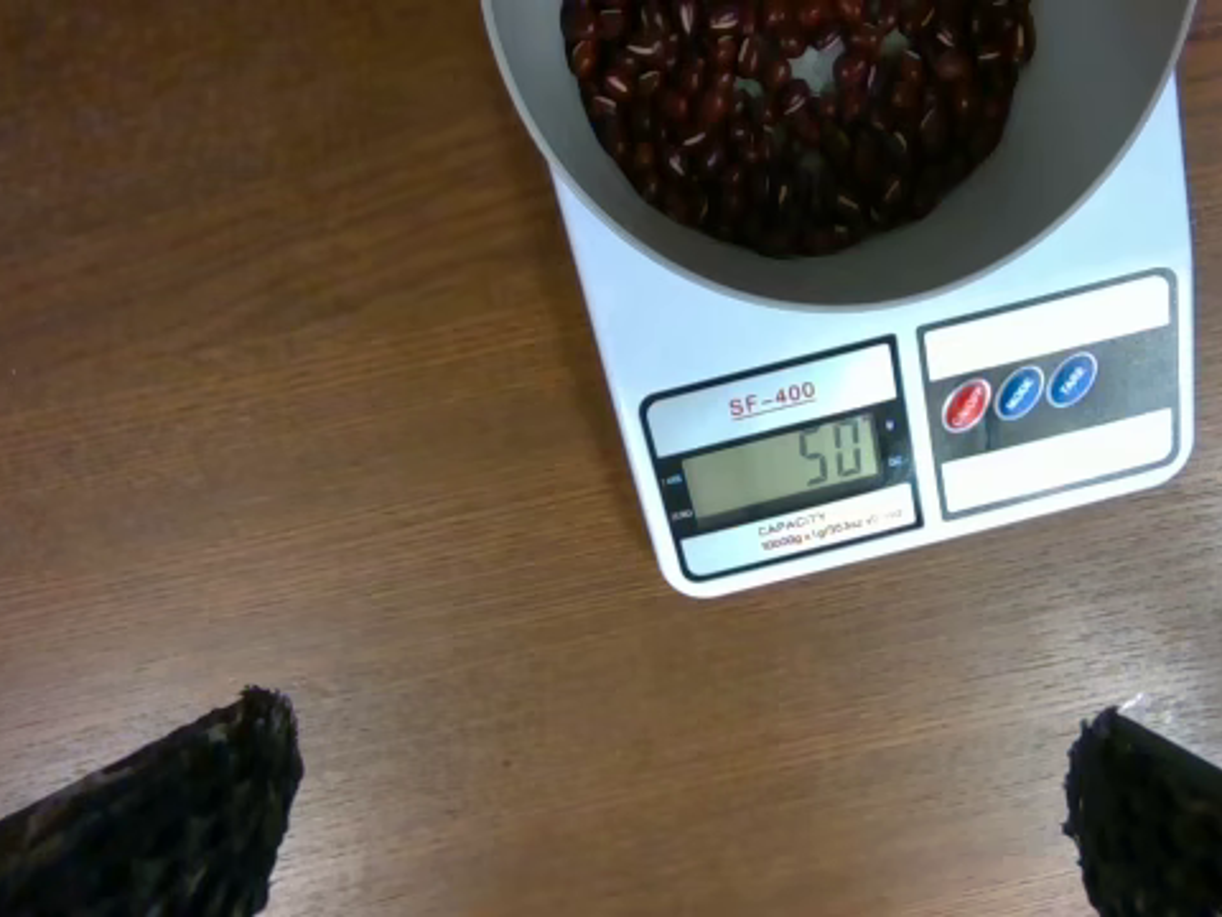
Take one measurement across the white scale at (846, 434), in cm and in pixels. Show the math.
Real size ≈ 15.3 cm
Edge pixels: (612, 394), (1192, 297)
Size in the image = √((1192 - 612)² + (394 - 297)²) = 588 px
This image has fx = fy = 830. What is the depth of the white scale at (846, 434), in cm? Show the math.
Depth = focal length · real size / size in the image = 830 · 15.3 / 588 = 21.6 cm
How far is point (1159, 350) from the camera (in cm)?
21.8
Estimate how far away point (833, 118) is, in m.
0.196
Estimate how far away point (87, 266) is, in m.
0.220
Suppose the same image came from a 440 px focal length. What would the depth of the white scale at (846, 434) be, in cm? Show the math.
Depth = focal length · real size / size in the image = 440 · 15.3 / 588 = 11.4 cm
